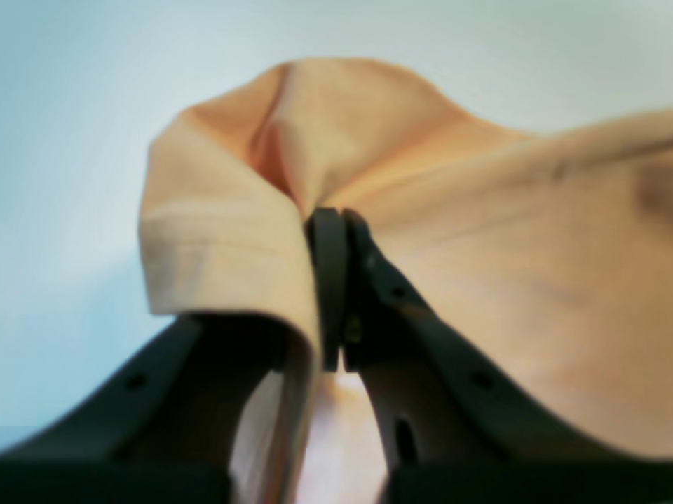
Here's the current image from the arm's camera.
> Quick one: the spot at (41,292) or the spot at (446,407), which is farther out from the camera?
spot at (41,292)
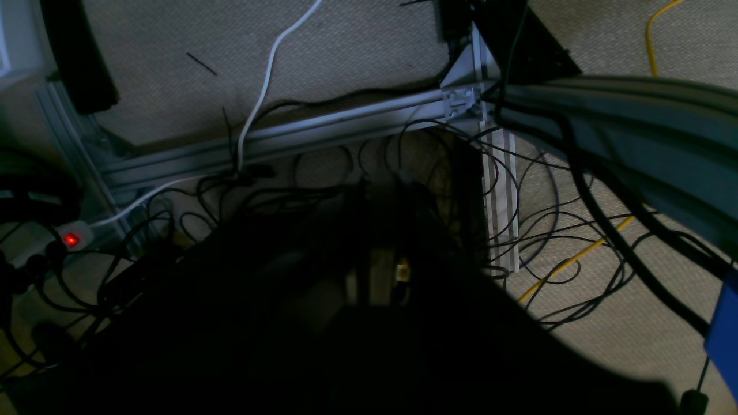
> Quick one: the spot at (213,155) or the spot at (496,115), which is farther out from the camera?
spot at (213,155)
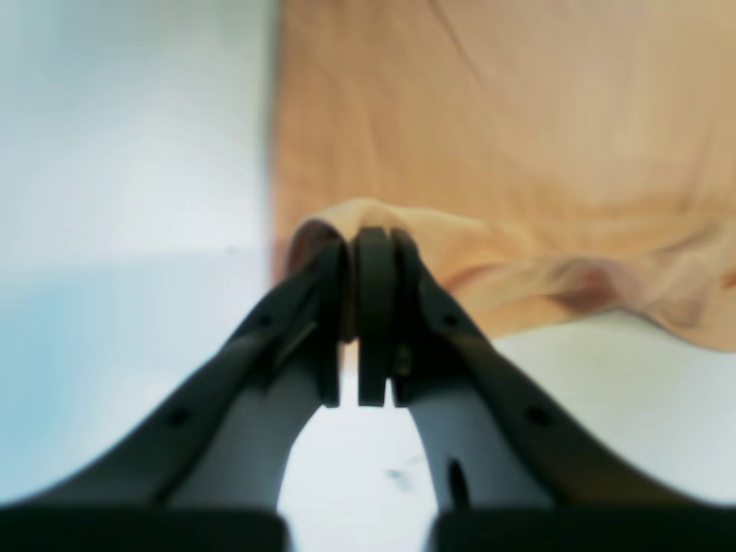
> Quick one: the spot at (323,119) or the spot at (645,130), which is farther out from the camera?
spot at (645,130)
